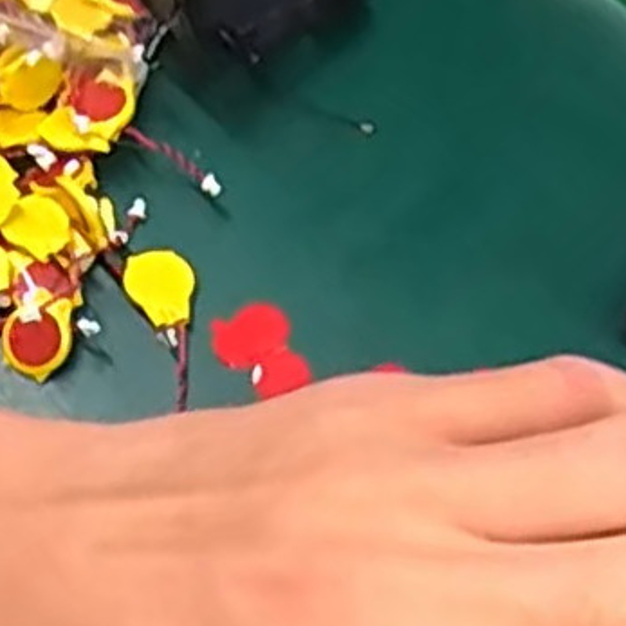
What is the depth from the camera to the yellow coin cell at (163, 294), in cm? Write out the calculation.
Edges: (158, 249), (158, 329)
Real size across the view ~ 2.3 cm
Size in the image = 329 - 249 = 80 px
Focal length ~ 1130 px
Distance = focal length * real size / size in the image = 1130 * 2.3 / 80 = 32.5 cm
